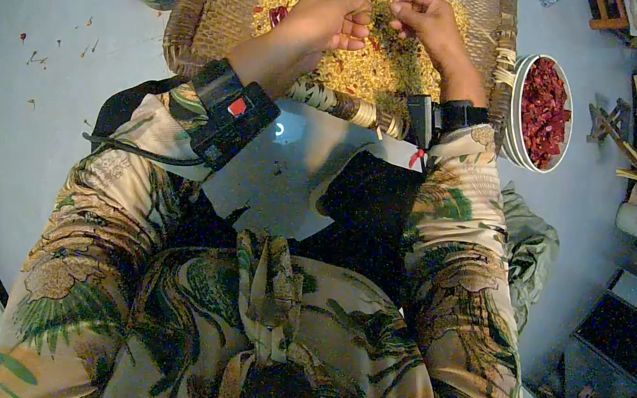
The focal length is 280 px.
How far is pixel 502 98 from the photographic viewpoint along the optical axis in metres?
0.404

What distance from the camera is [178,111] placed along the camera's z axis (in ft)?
0.645

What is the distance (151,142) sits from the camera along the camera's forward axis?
193 millimetres

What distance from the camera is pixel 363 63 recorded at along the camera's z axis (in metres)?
0.423

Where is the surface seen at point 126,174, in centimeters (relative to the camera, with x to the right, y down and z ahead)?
(-15.3, -1.5, 18.5)

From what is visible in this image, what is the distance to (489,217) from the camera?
0.269 metres

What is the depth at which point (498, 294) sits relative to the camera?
21.7 cm

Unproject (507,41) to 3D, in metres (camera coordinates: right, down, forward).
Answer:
(0.374, -0.296, 0.388)

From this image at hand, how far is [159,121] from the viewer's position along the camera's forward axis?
19.5 cm

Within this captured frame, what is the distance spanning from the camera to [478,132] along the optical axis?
273mm

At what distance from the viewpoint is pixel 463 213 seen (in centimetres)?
28.3
